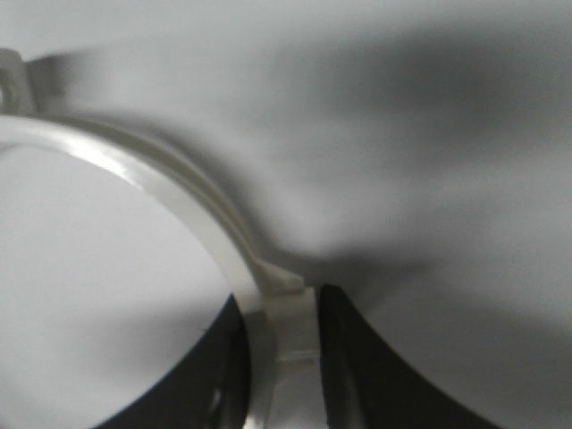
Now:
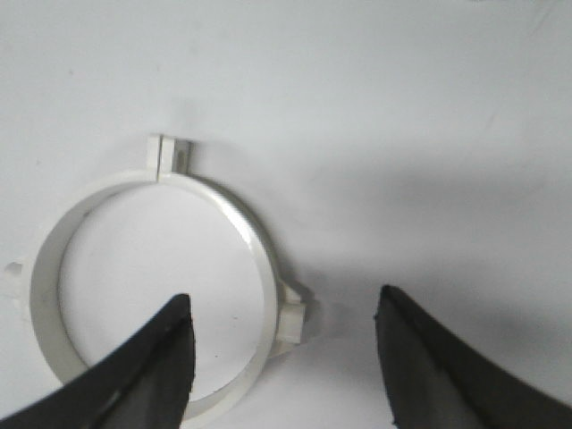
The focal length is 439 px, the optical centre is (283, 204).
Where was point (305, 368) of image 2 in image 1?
hidden
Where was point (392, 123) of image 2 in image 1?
out of view
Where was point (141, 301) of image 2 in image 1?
[59, 335]
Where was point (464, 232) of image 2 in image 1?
[563, 110]
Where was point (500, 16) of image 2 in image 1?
out of view
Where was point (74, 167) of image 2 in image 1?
out of view
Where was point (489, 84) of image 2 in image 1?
out of view
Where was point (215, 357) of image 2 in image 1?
hidden
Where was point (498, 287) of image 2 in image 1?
out of view
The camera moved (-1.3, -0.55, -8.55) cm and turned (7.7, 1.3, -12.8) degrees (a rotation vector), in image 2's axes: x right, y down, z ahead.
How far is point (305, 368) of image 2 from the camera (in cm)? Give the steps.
Same point in image 1: hidden, so can't triangulate
Depth ≈ 20.6 cm
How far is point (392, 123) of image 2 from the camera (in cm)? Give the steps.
Same point in image 1: out of view, so can't triangulate
Depth ≈ 19.8 cm
